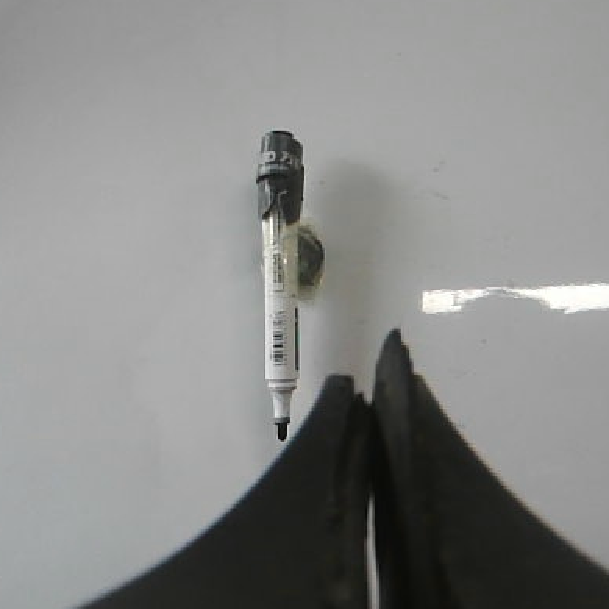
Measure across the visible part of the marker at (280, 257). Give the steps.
Actual size ~ 14.0 cm
Opposite edges: (280, 131), (280, 439)
Size in the image = 439 - 131 = 308 px
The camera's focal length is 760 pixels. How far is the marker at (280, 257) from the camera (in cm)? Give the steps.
Depth = focal length * actual size / size in the image = 760 * 14.0 / 308 = 34.5 cm
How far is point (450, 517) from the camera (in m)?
0.079
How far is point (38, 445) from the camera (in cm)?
36.0
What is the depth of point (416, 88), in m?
0.383
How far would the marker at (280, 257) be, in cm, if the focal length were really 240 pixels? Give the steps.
Depth = focal length * actual size / size in the image = 240 * 14.0 / 308 = 10.9 cm
